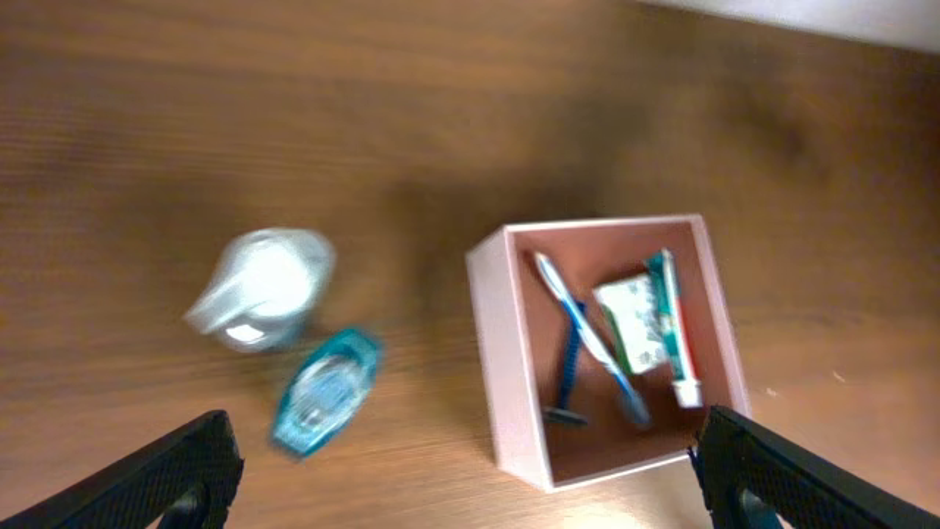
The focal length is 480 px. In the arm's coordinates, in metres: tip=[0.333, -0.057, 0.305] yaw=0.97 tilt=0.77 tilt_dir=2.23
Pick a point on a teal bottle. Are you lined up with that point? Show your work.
Teal bottle: at (325, 388)
Going straight down, the gripper lands at: (355, 404)
Error right in the picture ≈ -0.026 m
Error up in the picture ≈ 0.010 m
Picture right, in the arm's axes = (cos(yaw), sin(yaw)) = (cos(0.97), sin(0.97)) = (0.565, 0.825)
Picture up, in the arm's axes = (-sin(yaw), cos(yaw)) = (-0.825, 0.565)
Move = error right × picture right + error up × picture up = -0.026 × (0.565, 0.825) + 0.010 × (-0.825, 0.565) = (-0.023, -0.016) m
Goal = tip + move = (0.333, -0.057) + (-0.023, -0.016) = (0.310, -0.073) m
Distance to move = √((-0.023)² + (-0.016)²) = 0.028 m
Lined up (within 0.02 m)? 0.028 ≥ 0.02, so no
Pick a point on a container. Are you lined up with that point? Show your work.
Container: at (500, 385)
Going straight down, the gripper lands at: (355, 404)
Error right in the picture ≈ 0.112 m
Error up in the picture ≈ 0.016 m
Picture right, in the arm's axes = (cos(yaw), sin(yaw)) = (cos(0.97), sin(0.97)) = (0.565, 0.825)
Picture up, in the arm's axes = (-sin(yaw), cos(yaw)) = (-0.825, 0.565)
Move = error right × picture right + error up × picture up = 0.112 × (0.565, 0.825) + 0.016 × (-0.825, 0.565) = (0.050, 0.101) m
Goal = tip + move = (0.333, -0.057) + (0.050, 0.101) = (0.383, 0.044) m
Distance to move = √(0.050² + 0.101²) = 0.113 m
Lined up (within 0.02 m)? 0.113 ≥ 0.02, so no
